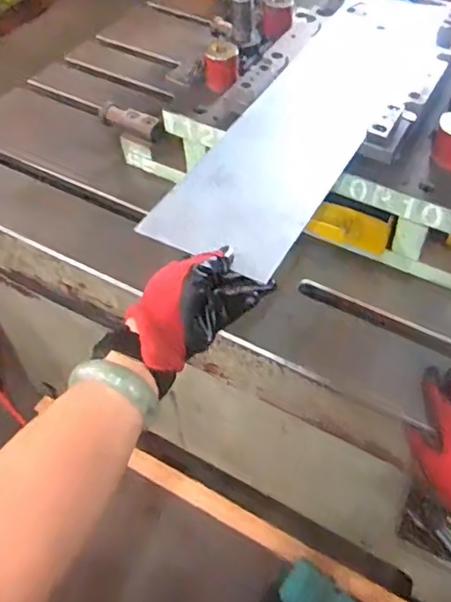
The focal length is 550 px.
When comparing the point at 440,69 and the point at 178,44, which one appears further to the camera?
the point at 178,44

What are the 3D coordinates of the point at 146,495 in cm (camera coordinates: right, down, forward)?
(-18.3, 46.5, 144.5)

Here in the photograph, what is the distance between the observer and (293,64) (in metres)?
0.76

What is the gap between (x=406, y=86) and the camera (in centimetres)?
72.4

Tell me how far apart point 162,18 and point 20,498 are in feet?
3.71

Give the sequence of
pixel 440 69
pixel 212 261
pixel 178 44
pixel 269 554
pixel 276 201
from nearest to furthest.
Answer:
pixel 212 261, pixel 276 201, pixel 440 69, pixel 178 44, pixel 269 554

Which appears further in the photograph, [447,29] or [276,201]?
[447,29]

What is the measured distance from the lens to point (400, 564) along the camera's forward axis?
1242 mm

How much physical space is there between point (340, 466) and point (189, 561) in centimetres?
41.9

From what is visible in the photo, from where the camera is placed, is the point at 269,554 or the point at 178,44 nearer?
the point at 178,44

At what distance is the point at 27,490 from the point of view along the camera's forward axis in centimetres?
37.4

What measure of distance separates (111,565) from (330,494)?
539mm

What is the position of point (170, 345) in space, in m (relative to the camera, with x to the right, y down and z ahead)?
(-0.043, 0.034, 0.467)

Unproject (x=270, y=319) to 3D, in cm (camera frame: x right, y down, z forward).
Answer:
(6.5, 2.2, 76.8)

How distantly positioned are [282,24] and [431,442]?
67.8 cm

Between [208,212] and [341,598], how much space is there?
1.04 meters

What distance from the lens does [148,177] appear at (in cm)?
94.4

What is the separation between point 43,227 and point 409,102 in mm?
626

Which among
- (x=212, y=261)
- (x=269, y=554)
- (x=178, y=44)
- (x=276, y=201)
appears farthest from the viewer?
(x=269, y=554)

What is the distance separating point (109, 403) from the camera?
42.4 centimetres

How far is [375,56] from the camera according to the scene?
0.77m

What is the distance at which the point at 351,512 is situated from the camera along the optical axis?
1.29m

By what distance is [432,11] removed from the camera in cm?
83.2
